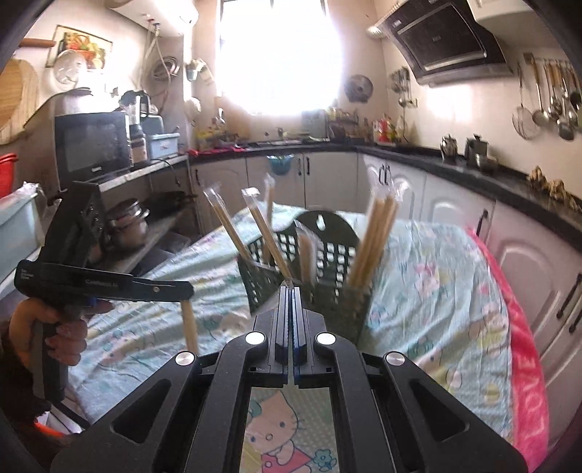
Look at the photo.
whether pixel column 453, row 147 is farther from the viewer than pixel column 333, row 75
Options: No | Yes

No

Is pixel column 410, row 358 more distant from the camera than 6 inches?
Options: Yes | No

Yes

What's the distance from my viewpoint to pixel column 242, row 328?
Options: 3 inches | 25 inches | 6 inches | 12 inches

12 inches

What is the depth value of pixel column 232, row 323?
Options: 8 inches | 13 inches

13 inches

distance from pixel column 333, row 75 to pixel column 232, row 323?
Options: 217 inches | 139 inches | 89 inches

89 inches

